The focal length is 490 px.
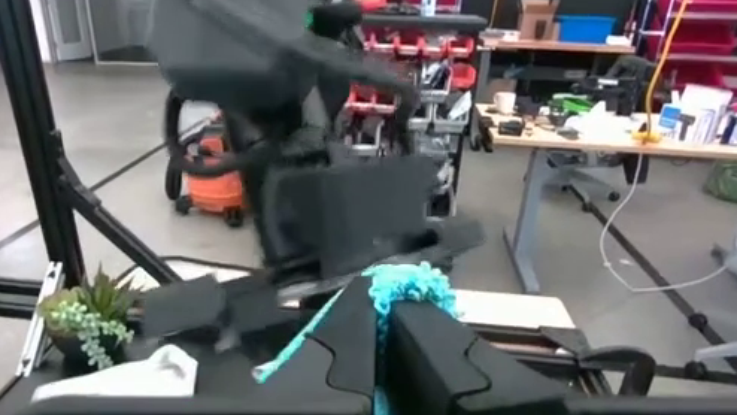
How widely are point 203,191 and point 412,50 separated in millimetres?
1540

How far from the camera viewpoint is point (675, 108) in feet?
7.08

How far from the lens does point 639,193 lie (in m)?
3.77

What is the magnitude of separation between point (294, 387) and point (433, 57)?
7.353 ft

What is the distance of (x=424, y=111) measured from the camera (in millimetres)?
2206

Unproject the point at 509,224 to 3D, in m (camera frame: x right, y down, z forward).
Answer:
(0.881, 0.110, 3.130)

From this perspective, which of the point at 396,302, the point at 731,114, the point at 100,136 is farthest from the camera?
the point at 100,136

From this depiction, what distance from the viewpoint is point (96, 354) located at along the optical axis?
0.58m

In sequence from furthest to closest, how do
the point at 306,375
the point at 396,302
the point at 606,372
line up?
the point at 606,372 → the point at 396,302 → the point at 306,375

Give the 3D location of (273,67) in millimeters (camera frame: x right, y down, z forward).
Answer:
(-38, -55, 188)

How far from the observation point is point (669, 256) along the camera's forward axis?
9.334ft

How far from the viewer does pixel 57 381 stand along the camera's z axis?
1.846 feet

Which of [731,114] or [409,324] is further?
[731,114]

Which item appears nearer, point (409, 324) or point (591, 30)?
point (409, 324)

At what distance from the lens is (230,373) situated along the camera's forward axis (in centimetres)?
61.5

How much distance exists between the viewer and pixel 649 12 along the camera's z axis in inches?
182.20

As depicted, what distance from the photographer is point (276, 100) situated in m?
0.21

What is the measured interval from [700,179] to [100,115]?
17.855 feet

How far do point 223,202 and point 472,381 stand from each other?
2950 millimetres

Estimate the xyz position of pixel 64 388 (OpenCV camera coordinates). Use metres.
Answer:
(-0.368, 0.220, 0.547)

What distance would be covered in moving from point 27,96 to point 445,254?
0.57 m

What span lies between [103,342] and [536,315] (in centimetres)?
62.6
